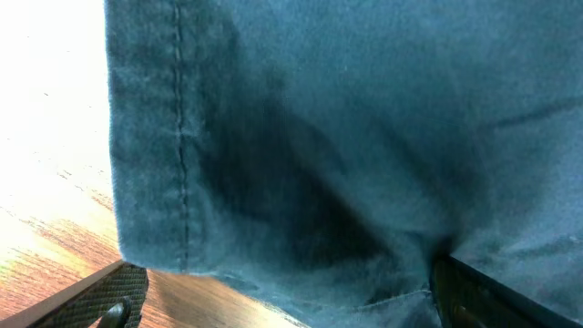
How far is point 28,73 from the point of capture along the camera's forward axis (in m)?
0.070

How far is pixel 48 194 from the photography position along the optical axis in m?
0.087

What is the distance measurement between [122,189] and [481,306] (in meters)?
0.093

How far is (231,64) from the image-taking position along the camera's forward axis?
6.8 cm

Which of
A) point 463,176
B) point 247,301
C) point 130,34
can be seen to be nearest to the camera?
point 130,34

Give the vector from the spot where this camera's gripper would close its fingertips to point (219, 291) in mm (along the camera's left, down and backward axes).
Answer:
(26, 12, -12)

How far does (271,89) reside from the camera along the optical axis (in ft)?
0.236

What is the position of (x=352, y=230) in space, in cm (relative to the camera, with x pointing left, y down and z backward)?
(-1.8, 2.0, -8.9)

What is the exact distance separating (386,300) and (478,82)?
0.237 ft

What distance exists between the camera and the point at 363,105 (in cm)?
7.4

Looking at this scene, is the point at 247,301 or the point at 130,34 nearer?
the point at 130,34

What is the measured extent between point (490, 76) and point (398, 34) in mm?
26

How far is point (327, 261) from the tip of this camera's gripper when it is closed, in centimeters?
1.3

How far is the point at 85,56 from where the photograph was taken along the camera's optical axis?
0.218ft

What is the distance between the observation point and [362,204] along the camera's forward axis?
86mm

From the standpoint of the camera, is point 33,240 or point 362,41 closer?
point 362,41

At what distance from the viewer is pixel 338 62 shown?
69mm

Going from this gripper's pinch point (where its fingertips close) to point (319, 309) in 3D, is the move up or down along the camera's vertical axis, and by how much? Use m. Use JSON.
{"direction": "down", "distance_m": 0.018}

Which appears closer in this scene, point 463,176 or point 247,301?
point 463,176

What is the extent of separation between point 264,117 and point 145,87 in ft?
0.092

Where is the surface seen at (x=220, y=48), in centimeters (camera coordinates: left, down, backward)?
(1.6, -2.6, -6.7)

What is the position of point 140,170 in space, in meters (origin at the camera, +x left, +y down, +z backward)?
(0.037, 0.002, -0.072)

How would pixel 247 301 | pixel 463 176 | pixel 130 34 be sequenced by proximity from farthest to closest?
pixel 247 301 → pixel 463 176 → pixel 130 34

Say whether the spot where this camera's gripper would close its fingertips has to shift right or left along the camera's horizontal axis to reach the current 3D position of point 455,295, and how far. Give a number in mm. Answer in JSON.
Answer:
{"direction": "right", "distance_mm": 47}

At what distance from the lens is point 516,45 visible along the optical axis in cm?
6.7

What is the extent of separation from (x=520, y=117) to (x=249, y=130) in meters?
0.070

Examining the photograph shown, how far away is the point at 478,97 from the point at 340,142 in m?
0.036
